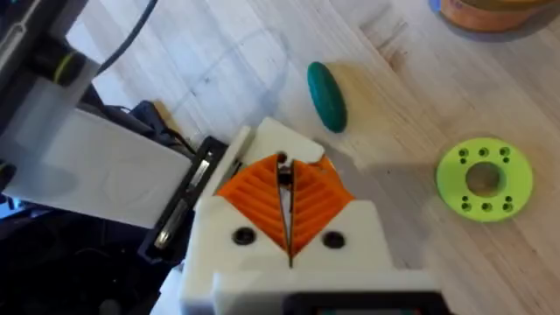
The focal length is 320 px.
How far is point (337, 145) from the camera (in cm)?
39.7
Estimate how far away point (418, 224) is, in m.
0.370
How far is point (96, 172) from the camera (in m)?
0.194
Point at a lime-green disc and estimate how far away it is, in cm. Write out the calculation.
Position in the image: (488, 208)
Endpoints: (484, 137), (484, 221)
Size in pixels = 221 − 137 = 84 px
Actual size ≈ 8.9 cm
Distance = focal length × actual size / size in pixels = 320 × 8.9 / 84 = 33.9 cm
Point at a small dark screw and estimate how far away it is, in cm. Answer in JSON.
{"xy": [333, 237], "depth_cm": 13.8}
